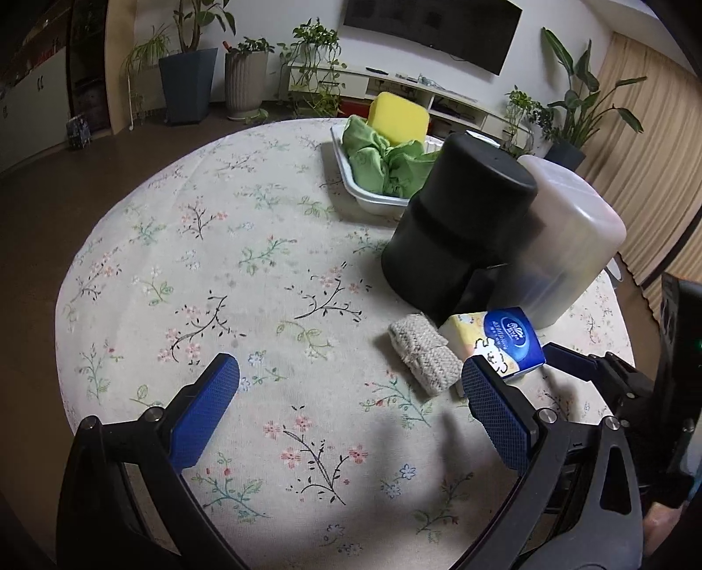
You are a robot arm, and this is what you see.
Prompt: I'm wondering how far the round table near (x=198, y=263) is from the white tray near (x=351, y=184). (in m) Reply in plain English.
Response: The distance separating the white tray near (x=351, y=184) and the round table near (x=198, y=263) is roughly 0.143 meters.

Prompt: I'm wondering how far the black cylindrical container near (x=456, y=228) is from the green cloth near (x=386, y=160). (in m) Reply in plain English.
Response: The distance separating the green cloth near (x=386, y=160) and the black cylindrical container near (x=456, y=228) is roughly 0.132 meters.

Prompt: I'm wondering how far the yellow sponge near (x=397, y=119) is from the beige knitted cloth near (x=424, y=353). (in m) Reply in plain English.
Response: The distance separating the beige knitted cloth near (x=424, y=353) and the yellow sponge near (x=397, y=119) is roughly 0.243 meters.

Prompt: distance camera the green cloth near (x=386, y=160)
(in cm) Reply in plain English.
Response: The distance from the camera to the green cloth near (x=386, y=160) is 24.7 centimeters.

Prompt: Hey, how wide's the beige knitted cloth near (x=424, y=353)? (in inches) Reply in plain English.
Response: In reality, the beige knitted cloth near (x=424, y=353) is 1.1 inches wide.

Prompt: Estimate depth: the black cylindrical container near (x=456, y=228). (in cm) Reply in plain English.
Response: The black cylindrical container near (x=456, y=228) appears at a camera distance of 15.2 centimeters.

